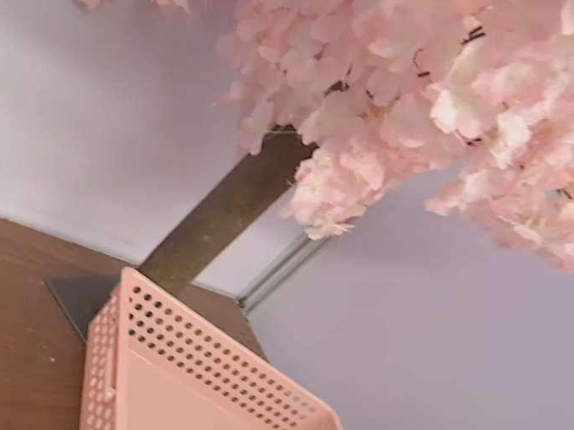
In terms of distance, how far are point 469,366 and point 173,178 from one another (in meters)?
0.449

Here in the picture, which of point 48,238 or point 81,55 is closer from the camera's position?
point 81,55

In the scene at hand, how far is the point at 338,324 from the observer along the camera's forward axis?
0.976 metres

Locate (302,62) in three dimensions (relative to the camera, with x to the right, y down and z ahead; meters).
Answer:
(0.005, -0.108, 0.504)

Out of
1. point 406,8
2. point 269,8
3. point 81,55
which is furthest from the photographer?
point 81,55

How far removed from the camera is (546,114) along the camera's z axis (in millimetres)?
474

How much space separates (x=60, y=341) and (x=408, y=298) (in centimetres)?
55.0

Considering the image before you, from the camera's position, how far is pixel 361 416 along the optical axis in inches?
35.49

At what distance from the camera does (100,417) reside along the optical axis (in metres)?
0.453

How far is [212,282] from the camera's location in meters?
0.982

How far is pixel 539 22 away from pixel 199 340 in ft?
1.230

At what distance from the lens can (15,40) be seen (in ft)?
1.781

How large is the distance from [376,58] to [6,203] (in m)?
0.424

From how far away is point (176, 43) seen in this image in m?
0.658

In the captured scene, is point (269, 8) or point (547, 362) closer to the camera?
point (269, 8)

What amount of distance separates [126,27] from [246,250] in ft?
1.489

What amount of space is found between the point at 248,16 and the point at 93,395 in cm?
33.9

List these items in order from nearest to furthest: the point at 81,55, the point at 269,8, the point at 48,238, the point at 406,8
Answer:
the point at 406,8 → the point at 269,8 → the point at 81,55 → the point at 48,238

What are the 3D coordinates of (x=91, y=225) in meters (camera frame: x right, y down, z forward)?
(-0.255, 0.010, 0.741)

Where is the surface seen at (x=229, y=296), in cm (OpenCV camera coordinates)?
(-10.0, 13.5, 103.1)

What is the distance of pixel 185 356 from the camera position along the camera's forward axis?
2.063ft

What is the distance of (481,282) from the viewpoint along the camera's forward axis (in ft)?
2.927
